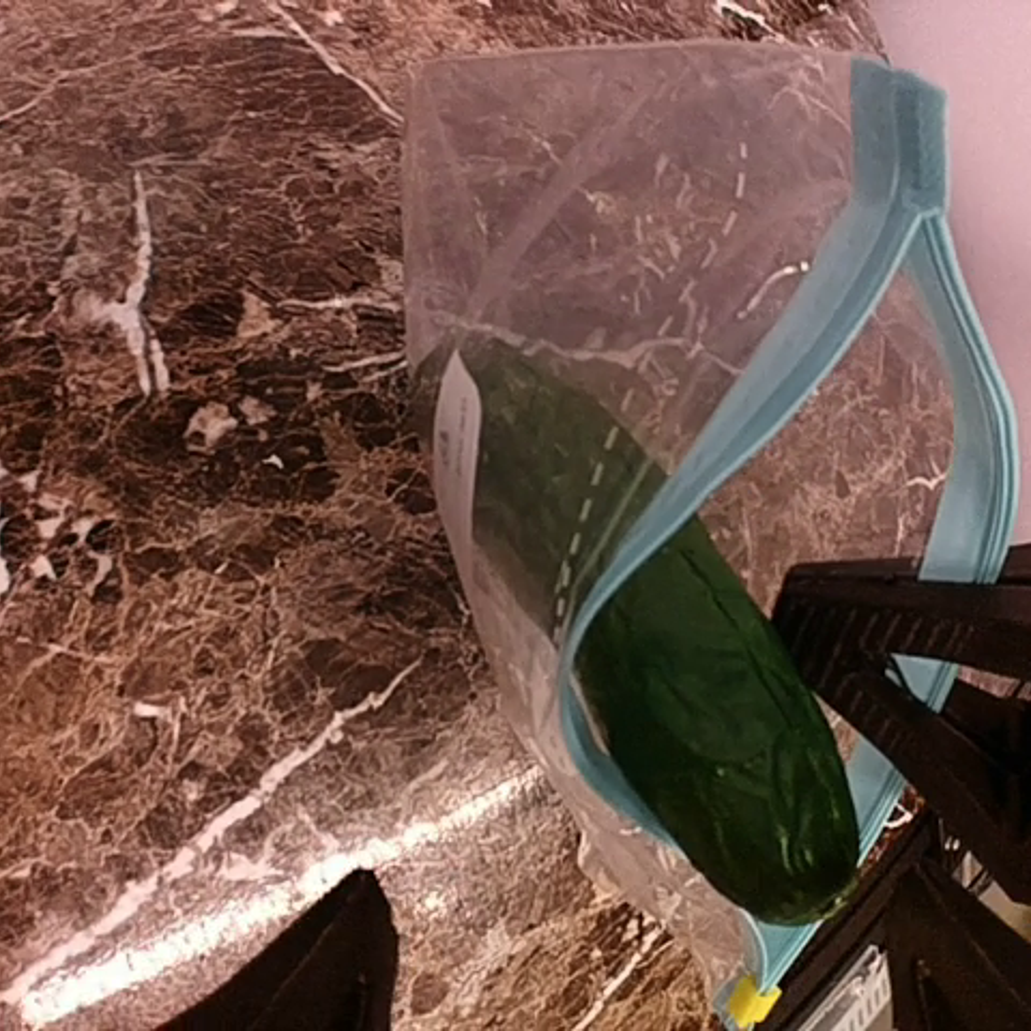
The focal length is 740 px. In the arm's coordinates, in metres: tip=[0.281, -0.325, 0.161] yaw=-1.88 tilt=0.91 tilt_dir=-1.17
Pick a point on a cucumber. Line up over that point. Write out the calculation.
Cucumber: pixel (709, 718)
Spot straight below the gripper: (643, 908)
Offset right in the picture ~ 0.017 m
Offset up in the picture ~ 0.024 m
Picture right, in the arm's axes = (cos(yaw), sin(yaw)) = (cos(-1.88), sin(-1.88)) = (-0.304, -0.953)
Picture up, in the arm's axes = (-sin(yaw), cos(yaw)) = (0.953, -0.304)
Move = offset right * picture right + offset up * picture up = 0.017 * (-0.304, -0.953) + 0.024 * (0.953, -0.304) = (0.018, -0.023) m
Goal = tip + move = (0.281, -0.325) + (0.018, -0.023) = (0.299, -0.348) m
Length of the move = sqrt(0.018**2 + (-0.023)**2) = 0.029 m
Lined up before the move (within 0.02 m)? 0.029 >= 0.02, so no
